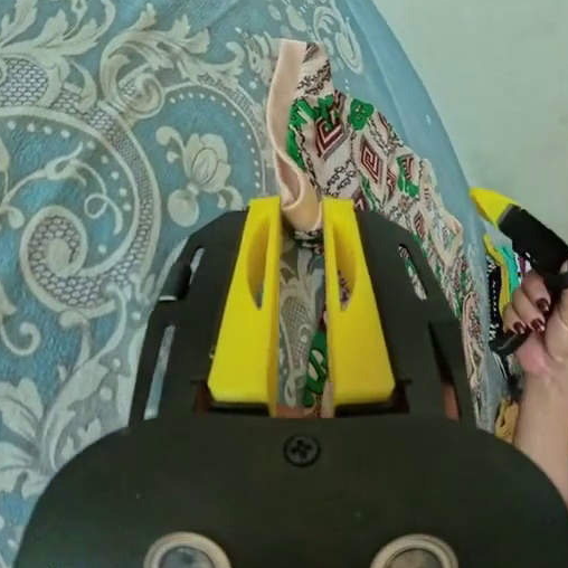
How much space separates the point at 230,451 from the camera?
0.180ft

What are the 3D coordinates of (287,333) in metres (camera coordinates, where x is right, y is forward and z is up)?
(0.002, 0.216, -0.034)

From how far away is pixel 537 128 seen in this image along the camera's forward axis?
713 millimetres

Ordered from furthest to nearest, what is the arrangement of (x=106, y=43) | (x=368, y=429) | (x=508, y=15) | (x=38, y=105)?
1. (x=508, y=15)
2. (x=106, y=43)
3. (x=38, y=105)
4. (x=368, y=429)

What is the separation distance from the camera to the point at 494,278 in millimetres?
1002

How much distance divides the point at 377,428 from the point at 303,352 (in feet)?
0.579

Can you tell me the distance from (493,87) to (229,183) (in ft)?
3.025

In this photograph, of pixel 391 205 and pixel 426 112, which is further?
pixel 426 112

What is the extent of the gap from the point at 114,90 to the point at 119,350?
0.443 ft

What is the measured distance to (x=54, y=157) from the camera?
114 millimetres

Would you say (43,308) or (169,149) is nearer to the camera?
(43,308)

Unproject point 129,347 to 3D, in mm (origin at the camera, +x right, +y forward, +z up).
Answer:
(-72, 139, -32)

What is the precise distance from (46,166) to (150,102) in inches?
2.93

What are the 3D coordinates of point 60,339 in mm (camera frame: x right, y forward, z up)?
(-94, 116, -28)

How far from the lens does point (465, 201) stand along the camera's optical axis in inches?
32.67

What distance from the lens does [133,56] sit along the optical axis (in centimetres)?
14.2

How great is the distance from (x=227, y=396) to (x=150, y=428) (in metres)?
0.019

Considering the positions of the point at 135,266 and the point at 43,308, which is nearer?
the point at 43,308

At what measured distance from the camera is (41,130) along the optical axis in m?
0.108

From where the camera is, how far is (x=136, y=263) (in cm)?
14.6

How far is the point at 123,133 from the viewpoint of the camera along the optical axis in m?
0.141

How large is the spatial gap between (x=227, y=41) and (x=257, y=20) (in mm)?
67

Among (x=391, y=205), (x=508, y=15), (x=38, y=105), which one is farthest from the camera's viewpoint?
(x=508, y=15)
